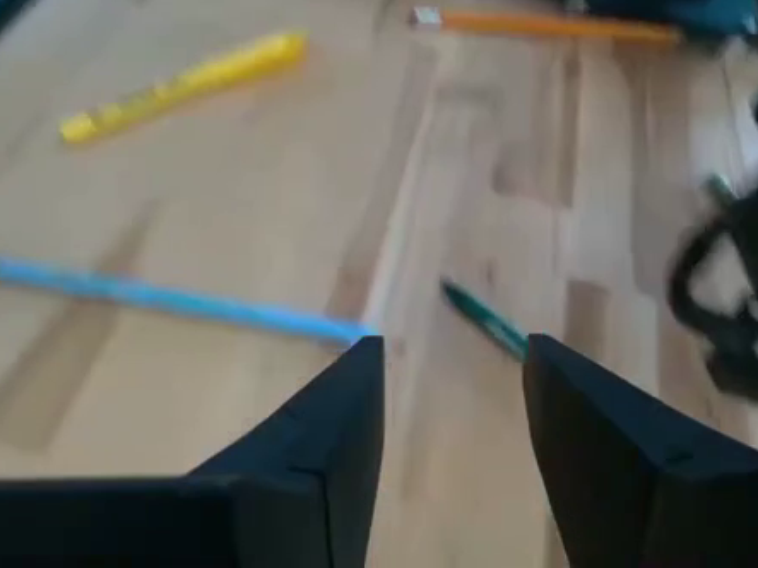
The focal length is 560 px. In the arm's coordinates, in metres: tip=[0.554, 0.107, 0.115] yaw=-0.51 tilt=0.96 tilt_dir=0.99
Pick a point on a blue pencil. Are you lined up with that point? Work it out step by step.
Blue pencil: at (12, 271)
Going straight down, the gripper lands at: (400, 487)
Gap right in the picture ≈ -0.158 m
Gap up in the picture ≈ 0.074 m
Picture right, in the arm's axes = (cos(yaw), sin(yaw)) = (cos(-0.51), sin(-0.51)) = (0.873, -0.488)
Picture up, in the arm's axes = (-sin(yaw), cos(yaw)) = (0.488, 0.873)
Move = gap right × picture right + gap up × picture up = -0.158 × (0.873, -0.488) + 0.074 × (0.488, 0.873) = (-0.102, 0.142) m
New position = tip + move = (0.554, 0.107) + (-0.102, 0.142) = (0.452, 0.249) m
Length of the move = √((-0.102)² + 0.142²) = 0.175 m
Lined up (within 0.02 m)? 0.175 ≥ 0.02, so no
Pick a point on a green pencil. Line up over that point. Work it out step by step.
Green pencil: at (469, 305)
Going straight down, the gripper lands at: (400, 487)
Gap right in the picture ≈ 0.030 m
Gap up in the picture ≈ 0.076 m
Picture right, in the arm's axes = (cos(yaw), sin(yaw)) = (cos(-0.51), sin(-0.51)) = (0.873, -0.488)
Picture up, in the arm's axes = (-sin(yaw), cos(yaw)) = (0.488, 0.873)
Move = gap right × picture right + gap up × picture up = 0.030 × (0.873, -0.488) + 0.076 × (0.488, 0.873) = (0.063, 0.052) m
New position = tip + move = (0.554, 0.107) + (0.063, 0.052) = (0.617, 0.159) m
Length of the move = √(0.063² + 0.052²) = 0.082 m
Lined up already (within 0.02 m)? 0.082 ≥ 0.02, so no
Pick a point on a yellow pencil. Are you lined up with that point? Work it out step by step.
Yellow pencil: at (267, 55)
Going straight down, the gripper lands at: (400, 487)
Gap right in the picture ≈ -0.076 m
Gap up in the picture ≈ 0.213 m
Picture right, in the arm's axes = (cos(yaw), sin(yaw)) = (cos(-0.51), sin(-0.51)) = (0.873, -0.488)
Picture up, in the arm's axes = (-sin(yaw), cos(yaw)) = (0.488, 0.873)
Move = gap right × picture right + gap up × picture up = -0.076 × (0.873, -0.488) + 0.213 × (0.488, 0.873) = (0.038, 0.223) m
New position = tip + move = (0.554, 0.107) + (0.038, 0.223) = (0.592, 0.330) m
Length of the move = √(0.038² + 0.223²) = 0.226 m
Lined up (within 0.02 m)? 0.226 ≥ 0.02, so no
